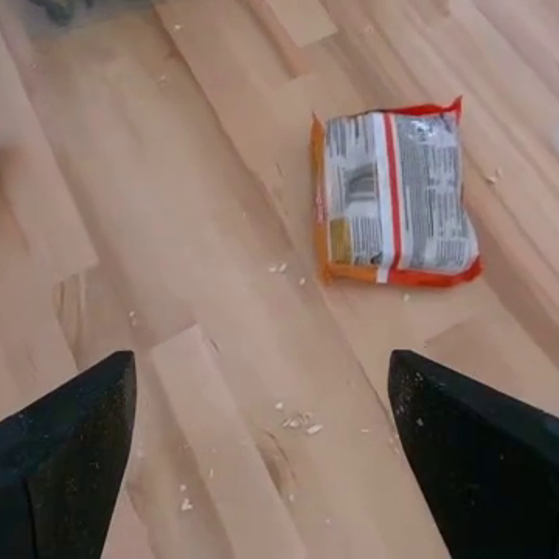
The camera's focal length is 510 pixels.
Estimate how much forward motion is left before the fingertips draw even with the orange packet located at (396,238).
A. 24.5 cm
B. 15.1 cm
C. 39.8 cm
A.
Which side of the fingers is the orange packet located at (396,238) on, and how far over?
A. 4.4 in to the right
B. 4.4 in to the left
A.
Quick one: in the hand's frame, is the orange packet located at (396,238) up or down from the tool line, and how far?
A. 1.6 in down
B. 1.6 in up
A.
